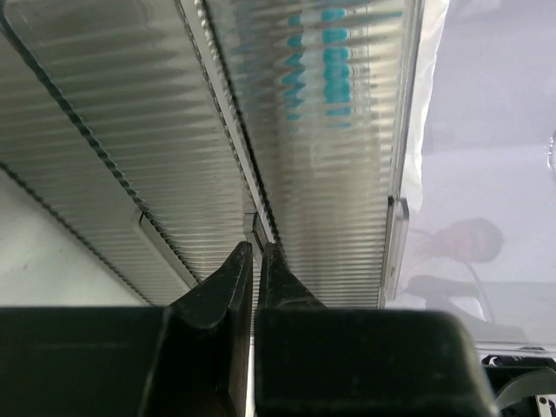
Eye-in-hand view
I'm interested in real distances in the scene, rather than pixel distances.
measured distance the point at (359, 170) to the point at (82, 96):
9 cm
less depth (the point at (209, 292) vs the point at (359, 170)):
the point at (209, 292)
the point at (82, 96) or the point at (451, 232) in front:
the point at (82, 96)
